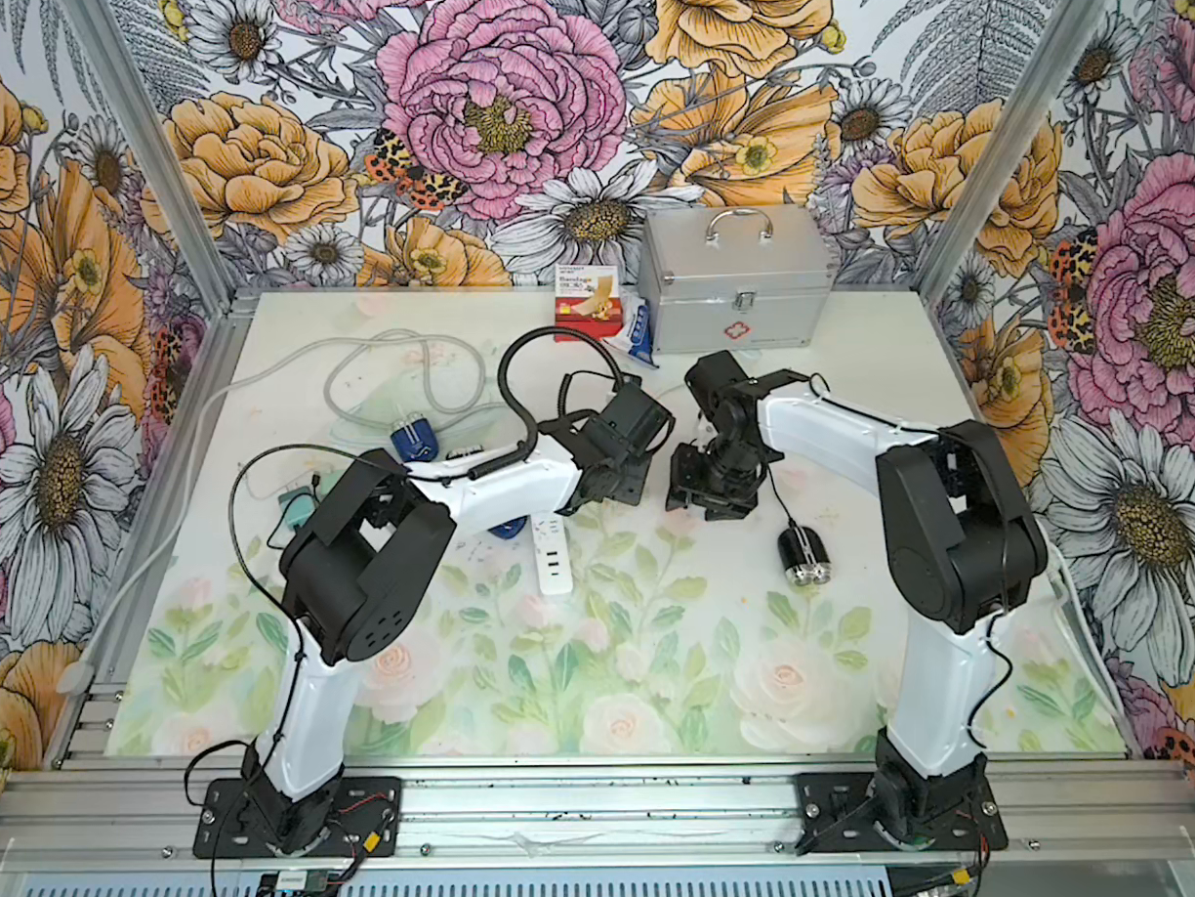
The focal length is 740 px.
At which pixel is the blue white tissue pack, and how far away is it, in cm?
(635, 339), 112.1 cm
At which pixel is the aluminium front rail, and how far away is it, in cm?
(442, 813), 77.0 cm
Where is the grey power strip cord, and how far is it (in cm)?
(288, 363), 114.3 cm
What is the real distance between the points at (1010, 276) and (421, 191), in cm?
86.7
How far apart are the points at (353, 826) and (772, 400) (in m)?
0.594
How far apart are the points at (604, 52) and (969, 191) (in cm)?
60.0
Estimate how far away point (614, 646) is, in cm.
86.8
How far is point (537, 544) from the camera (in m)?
0.923
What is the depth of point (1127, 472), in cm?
86.0
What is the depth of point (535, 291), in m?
1.290
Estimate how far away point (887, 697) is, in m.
0.835
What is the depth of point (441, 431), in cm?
106.7
